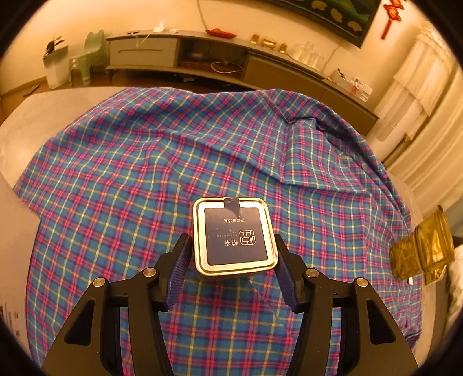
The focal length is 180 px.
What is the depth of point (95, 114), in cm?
19.7
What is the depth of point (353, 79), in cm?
106.4
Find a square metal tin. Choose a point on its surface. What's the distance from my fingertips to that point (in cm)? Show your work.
Where the fingertips would meet: at (228, 238), depth ≈ 13.1 cm
Square metal tin: at (234, 236), depth ≈ 9.9 cm
Forward = object depth − fingertip depth = 9.9 − 13.1 = -3.2 cm
Right of the fingertips ≈ 0.4 cm
Down from the fingertips ≈ -1.0 cm
Straight-line distance = √(forward² + right² + down²) = √((-3.2)² + 0.4² + (-1.0)²) = 3.4 cm
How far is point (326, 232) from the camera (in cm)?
17.0
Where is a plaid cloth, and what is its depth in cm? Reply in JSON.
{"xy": [130, 173], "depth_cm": 15.8}
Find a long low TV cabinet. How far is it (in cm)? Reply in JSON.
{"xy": [231, 58], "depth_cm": 114.2}
